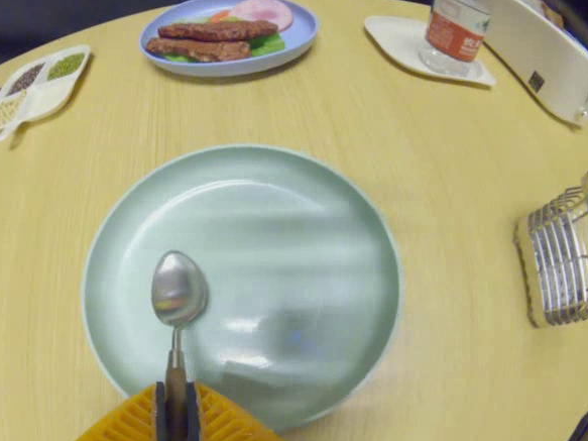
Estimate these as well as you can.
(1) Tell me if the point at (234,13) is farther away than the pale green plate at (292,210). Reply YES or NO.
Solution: YES
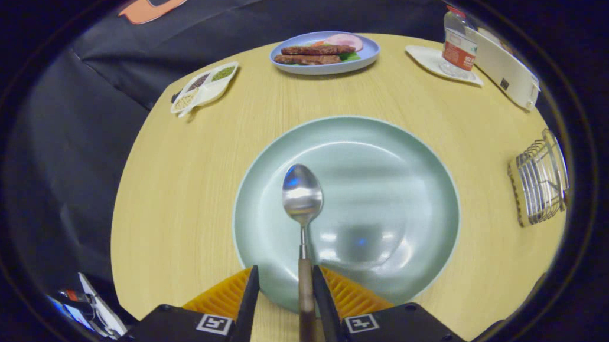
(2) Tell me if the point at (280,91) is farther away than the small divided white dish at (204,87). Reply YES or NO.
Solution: NO
